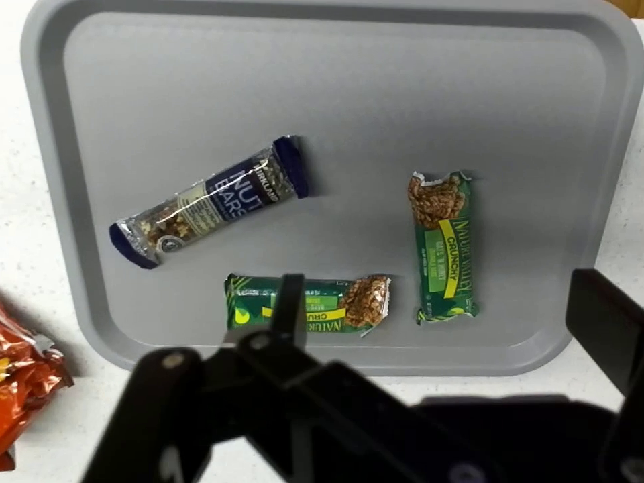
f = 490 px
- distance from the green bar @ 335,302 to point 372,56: 186 millimetres
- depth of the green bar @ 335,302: 390 millimetres
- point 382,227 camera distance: 388 millimetres
